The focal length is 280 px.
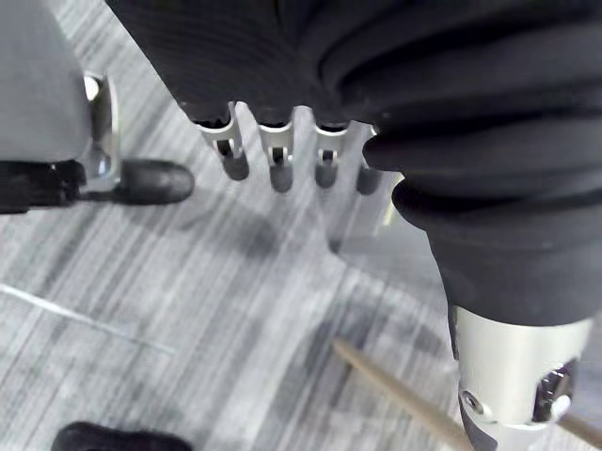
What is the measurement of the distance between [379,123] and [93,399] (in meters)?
0.566

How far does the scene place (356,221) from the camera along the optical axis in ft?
1.735

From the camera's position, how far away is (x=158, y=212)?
1.510 feet

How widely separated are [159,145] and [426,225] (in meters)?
0.501

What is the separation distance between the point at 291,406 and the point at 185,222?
14.74 inches

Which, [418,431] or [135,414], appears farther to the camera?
[418,431]

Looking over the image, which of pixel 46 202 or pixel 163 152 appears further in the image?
pixel 163 152

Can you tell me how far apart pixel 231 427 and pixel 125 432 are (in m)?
0.159

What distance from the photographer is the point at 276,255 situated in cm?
52.0

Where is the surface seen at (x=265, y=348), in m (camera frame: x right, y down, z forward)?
(-0.077, 0.198, 0.507)

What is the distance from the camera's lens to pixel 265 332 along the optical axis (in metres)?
0.508

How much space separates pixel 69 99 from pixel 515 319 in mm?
219

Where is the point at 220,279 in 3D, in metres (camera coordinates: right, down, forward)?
(-0.151, 0.073, 0.487)

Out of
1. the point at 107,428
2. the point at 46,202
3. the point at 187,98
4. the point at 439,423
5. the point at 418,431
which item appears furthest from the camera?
the point at 418,431

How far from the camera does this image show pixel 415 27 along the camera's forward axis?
0.048 metres

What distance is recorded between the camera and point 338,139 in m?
0.131

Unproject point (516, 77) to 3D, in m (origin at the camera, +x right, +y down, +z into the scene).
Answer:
(0.032, -0.024, 0.044)

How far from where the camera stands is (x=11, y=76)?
0.375ft

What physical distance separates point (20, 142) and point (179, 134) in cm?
36.3

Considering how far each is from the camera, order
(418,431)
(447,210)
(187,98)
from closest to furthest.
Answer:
1. (447,210)
2. (187,98)
3. (418,431)

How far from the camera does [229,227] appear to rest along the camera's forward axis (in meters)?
0.495

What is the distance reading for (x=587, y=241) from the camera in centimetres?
5.2

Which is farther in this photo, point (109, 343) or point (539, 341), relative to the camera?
point (109, 343)
